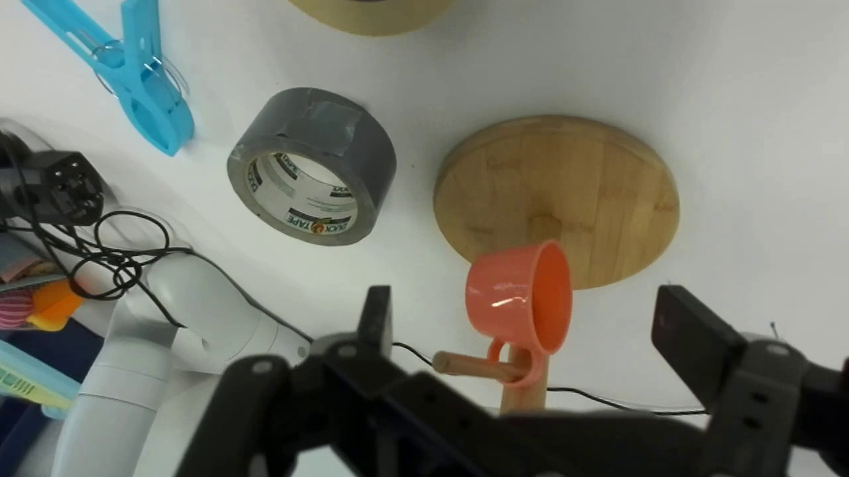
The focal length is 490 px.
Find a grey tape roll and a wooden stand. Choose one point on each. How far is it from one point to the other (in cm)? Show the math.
Grey tape roll: at (338, 133), depth ≈ 28.0 cm
Wooden stand: at (597, 199), depth ≈ 29.4 cm
Difference in the image plane ≈ 15.8 cm
Depth difference = 29.4 - 28.0 = 1.4 cm
Distance = √(difference in the image plane² + depth difference²) = √(15.8² + 1.4²) = 15.9 cm
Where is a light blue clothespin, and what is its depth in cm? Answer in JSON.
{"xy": [133, 76], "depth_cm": 30.5}
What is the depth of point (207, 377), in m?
0.843
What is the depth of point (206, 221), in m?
0.460
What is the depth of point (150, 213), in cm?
47.4
